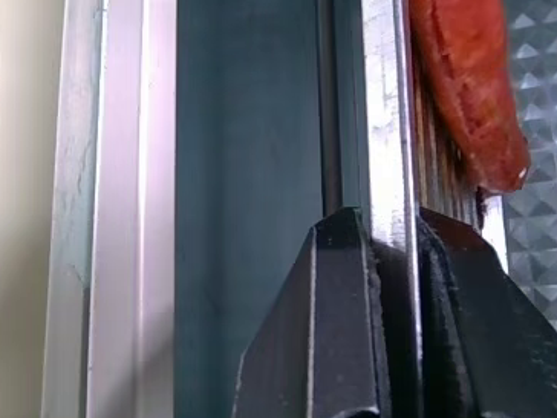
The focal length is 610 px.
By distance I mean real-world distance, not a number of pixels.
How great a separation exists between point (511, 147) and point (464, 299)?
85 millimetres

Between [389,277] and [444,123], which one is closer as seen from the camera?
[389,277]

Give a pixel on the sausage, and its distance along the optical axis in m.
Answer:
(464, 51), 0.105 m

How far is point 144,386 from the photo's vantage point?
0.11m

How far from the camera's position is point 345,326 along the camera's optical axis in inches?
2.56

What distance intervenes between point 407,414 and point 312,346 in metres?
0.02

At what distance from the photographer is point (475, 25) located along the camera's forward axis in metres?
0.10

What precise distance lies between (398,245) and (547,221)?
193 millimetres

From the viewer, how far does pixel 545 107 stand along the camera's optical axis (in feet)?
0.82

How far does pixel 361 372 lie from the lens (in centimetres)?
6.1

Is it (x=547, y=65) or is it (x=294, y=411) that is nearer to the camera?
(x=294, y=411)

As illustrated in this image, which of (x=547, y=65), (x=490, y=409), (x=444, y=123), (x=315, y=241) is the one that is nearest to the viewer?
(x=490, y=409)

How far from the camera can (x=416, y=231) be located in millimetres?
78

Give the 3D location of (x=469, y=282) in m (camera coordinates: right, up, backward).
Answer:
(0.022, -0.008, -0.069)

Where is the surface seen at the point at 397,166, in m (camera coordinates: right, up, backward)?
(0.016, 0.006, -0.081)

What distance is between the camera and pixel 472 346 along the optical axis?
62mm

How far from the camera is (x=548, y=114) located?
250mm
